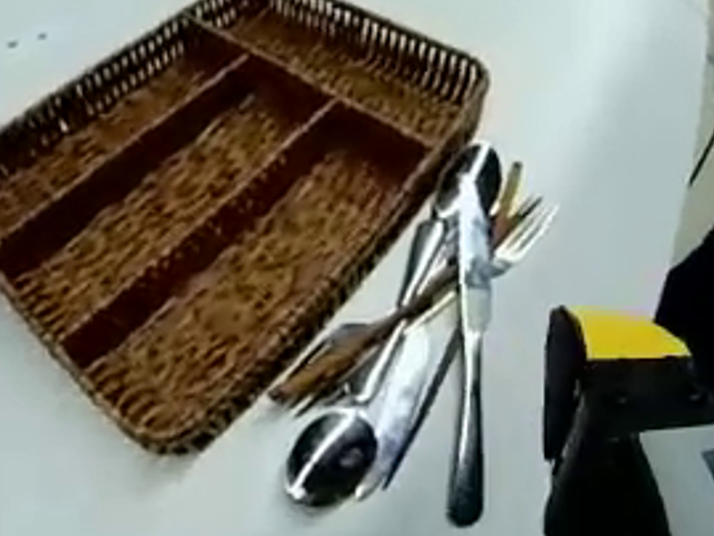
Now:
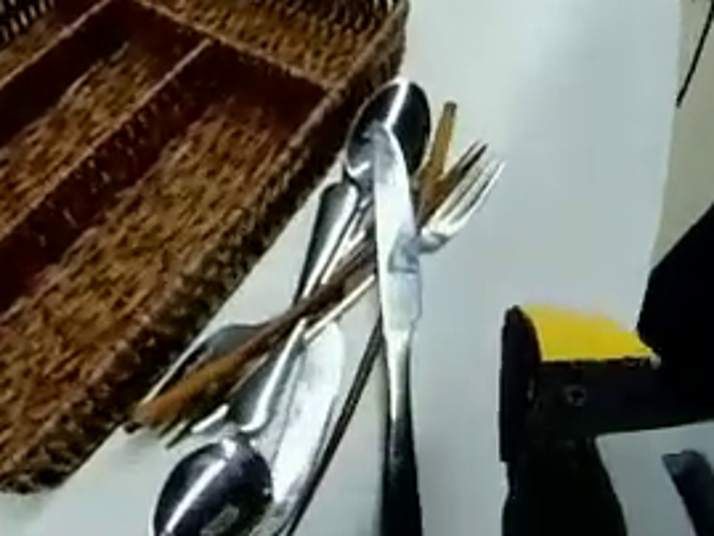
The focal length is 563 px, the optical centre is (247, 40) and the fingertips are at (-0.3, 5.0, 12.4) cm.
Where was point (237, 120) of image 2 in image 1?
[350, 166]
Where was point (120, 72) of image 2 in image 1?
[250, 119]
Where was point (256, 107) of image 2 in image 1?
[365, 157]
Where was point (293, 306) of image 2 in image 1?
[396, 310]
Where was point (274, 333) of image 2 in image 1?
[382, 329]
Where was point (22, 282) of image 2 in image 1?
[173, 285]
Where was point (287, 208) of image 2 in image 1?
[392, 237]
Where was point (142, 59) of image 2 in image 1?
[266, 109]
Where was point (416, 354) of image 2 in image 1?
[485, 350]
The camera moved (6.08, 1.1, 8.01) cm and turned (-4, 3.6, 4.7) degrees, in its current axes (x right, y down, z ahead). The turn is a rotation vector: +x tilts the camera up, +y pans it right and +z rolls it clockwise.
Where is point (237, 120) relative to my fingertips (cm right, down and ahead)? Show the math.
Same point in image 1: (350, 166)
Lens distortion: small
With the camera's turn undone = (350, 166) rotated by (4, -3.6, -4.7) degrees = (321, 117)
Shift in x = 321 - 237 = 84 px
Pixels from centre = 321 - 247 = 74 px
Depth = (focal length * move right - pixels from centre * move ahead) / shift = (563 * 6.08 - 74 * 8.01) / 84 = (3423.04 - 592.74) / 84 = 2830.3 / 84 = 33.7 cm
Right of the camera = (x - centre x) * depth / focal length = (237 - 247) * 33.7 / 563 = -0.6 cm
Down from the camera = (y - centre y) * depth / focal length = (120 - 40) * 33.7 / 563 = 4.8 cm
From the fingertips = (right, down, depth) - fingertips = (-0.6, 4.8, 33.7) - (-0.3, 5.0, 12.4) = (-0.3, -0.2, 21.3) cm
Between the fingers? no
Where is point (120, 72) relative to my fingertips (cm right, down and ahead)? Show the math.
Same point in image 1: (250, 119)
Lens distortion: small
With the camera's turn undone = (250, 119) rotated by (4, -3.6, -4.7) degrees = (220, 80)
Shift in x = 220 - 120 = 100 px
Pixels from centre = 220 - 247 = -27 px
Depth = (focal length * move right - pixels from centre * move ahead) / shift = (563 * 6.08 - (-27) * 8.01) / 100 = (3423.04 - (-216.27)) / 100 = 3639.31 / 100 = 36.4 cm
Right of the camera ~ -8.4 cm
Down from the camera ~ 2.1 cm
From the fingertips = (right, down, depth) - fingertips = (-8.4, 2.1, 36.4) - (-0.3, 5.0, 12.4) = (-8.1, -2.9, 24.0) cm
Between the fingers? no
